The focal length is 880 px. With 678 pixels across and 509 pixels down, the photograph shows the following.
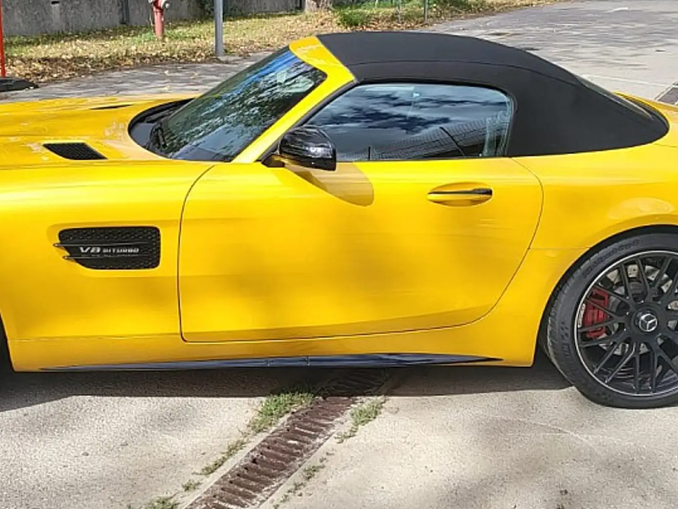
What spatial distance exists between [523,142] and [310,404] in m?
1.25

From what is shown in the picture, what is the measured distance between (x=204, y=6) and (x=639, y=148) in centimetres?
1842

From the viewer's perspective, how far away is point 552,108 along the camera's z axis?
3319mm

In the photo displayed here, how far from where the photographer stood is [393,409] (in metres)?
3.33

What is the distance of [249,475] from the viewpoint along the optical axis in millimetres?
2853

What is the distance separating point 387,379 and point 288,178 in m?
1.03

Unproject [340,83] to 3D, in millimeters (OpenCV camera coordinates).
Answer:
(4, -621, 3169)

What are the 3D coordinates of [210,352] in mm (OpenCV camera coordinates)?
(-452, 340, 3100)

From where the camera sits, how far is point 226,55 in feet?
46.3

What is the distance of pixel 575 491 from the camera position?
2847mm

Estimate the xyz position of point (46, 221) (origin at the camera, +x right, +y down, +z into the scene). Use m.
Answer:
(-0.97, -0.11, 2.89)

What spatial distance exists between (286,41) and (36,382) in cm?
1306

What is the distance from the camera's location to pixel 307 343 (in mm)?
3132

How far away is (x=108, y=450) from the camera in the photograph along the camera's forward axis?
2982 mm

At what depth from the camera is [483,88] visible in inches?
129

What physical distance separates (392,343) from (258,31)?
15305 mm

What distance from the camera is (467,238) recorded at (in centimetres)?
308

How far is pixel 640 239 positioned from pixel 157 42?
13.3 metres
